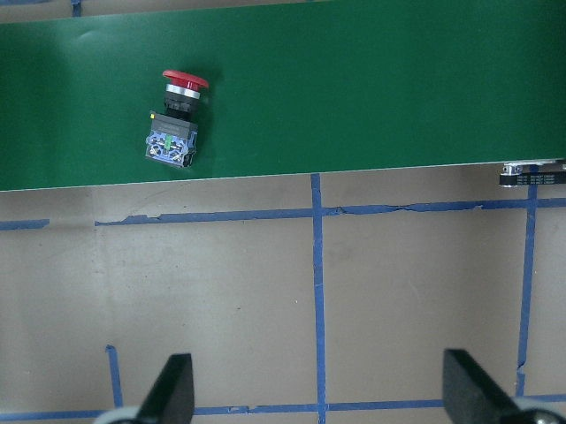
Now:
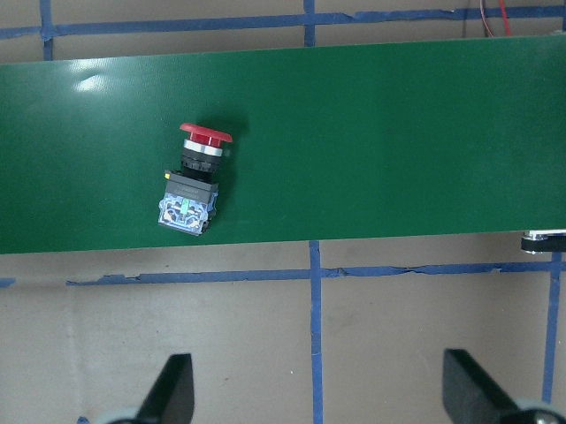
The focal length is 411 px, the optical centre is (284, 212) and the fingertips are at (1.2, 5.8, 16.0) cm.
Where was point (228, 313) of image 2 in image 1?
[239, 248]
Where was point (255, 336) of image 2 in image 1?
[263, 269]
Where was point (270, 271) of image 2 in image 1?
[276, 210]
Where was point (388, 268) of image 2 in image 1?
[382, 206]
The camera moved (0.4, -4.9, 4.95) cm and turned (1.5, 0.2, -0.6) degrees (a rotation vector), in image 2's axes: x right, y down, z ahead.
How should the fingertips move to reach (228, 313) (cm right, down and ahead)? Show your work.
Same point in image 1: (239, 248)
Lens distortion: small
With the camera's turn undone = (239, 248) rotated by (-1.5, -0.2, 0.6) degrees = (237, 258)
Disparity in y = 258 - 313 = -55 px
Pixels from centre = 258 - 212 = 46 px
Depth = (focal length * move down - pixels from centre * move ahead) / disparity = (411 * (-4.9) - 46 * 4.95) / (-55) = (-2013.9 - 227.7) / (-55) = -2241.6 / (-55) = 40.8 cm
Right of the camera = (x - centre x) * depth / focal length = (228 - 284) * 40.8 / 411 = -5.6 cm
Down from the camera = (y - centre y) * depth / focal length = (313 - 212) * 40.8 / 411 = 10.0 cm
Offset = (right, down, depth) - fingertips = (-5.6, 10.0, 40.8) - (1.2, 5.8, 16.0) = (-6.8, 4.2, 24.8) cm
Between the fingers? no
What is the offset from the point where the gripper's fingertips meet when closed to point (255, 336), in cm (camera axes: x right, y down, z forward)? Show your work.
Same point in image 1: (263, 269)
Lens distortion: small
With the camera's turn undone = (263, 269) rotated by (-1.5, -0.2, 0.6) degrees = (261, 280)
Disparity in y = 280 - 336 = -56 px
Pixels from centre = 280 - 212 = 68 px
Depth = (focal length * move down - pixels from centre * move ahead) / disparity = (411 * (-4.9) - 68 * 4.95) / (-56) = (-2013.9 - 336.6) / (-56) = -2350.5 / (-56) = 42.0 cm
Right of the camera = (x - centre x) * depth / focal length = (255 - 284) * 42.0 / 411 = -3.0 cm
Down from the camera = (y - centre y) * depth / focal length = (336 - 212) * 42.0 / 411 = 12.7 cm
Offset = (right, down, depth) - fingertips = (-3.0, 12.7, 42.0) - (1.2, 5.8, 16.0) = (-4.2, 6.9, 26.0) cm
Between the fingers? no
